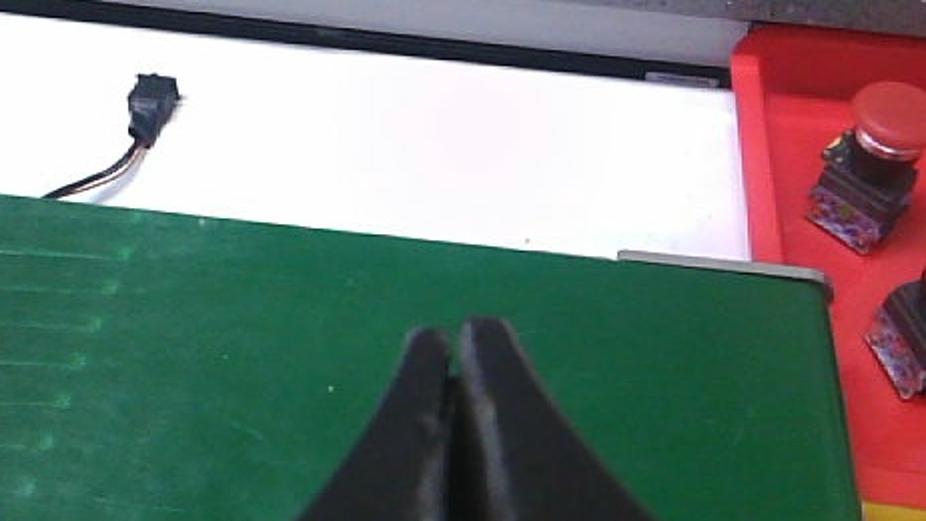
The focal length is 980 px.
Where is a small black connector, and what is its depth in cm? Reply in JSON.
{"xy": [155, 97], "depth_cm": 49.1}
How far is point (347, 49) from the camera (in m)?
0.54
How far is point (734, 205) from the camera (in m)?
0.47
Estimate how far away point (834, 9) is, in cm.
46.5
